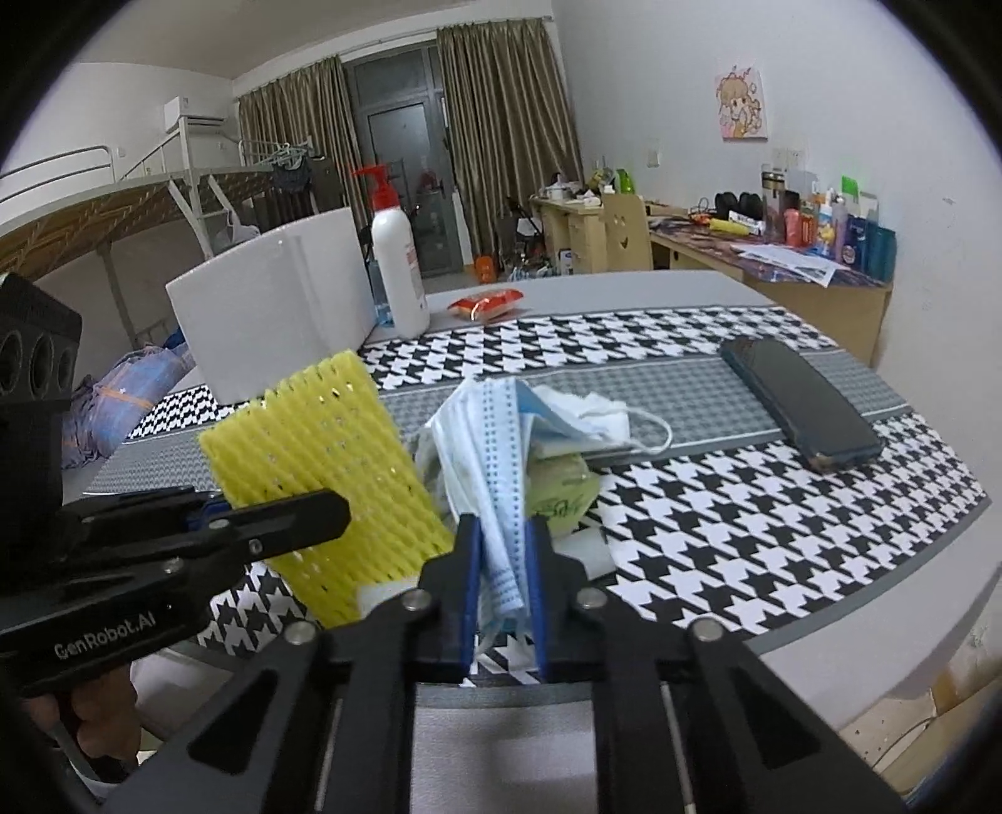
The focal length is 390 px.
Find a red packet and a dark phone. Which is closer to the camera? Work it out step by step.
Red packet: pixel (495, 303), depth ≈ 40.6 cm
Dark phone: pixel (815, 416), depth ≈ 19.6 cm
Compare the depths: 19.6 < 40.6
Answer: dark phone
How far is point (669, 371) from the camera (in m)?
0.287
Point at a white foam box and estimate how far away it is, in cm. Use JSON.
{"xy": [283, 300], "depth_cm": 29.5}
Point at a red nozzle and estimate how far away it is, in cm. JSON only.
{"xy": [384, 199], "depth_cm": 33.7}
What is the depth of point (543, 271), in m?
2.399
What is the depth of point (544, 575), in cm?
9.2
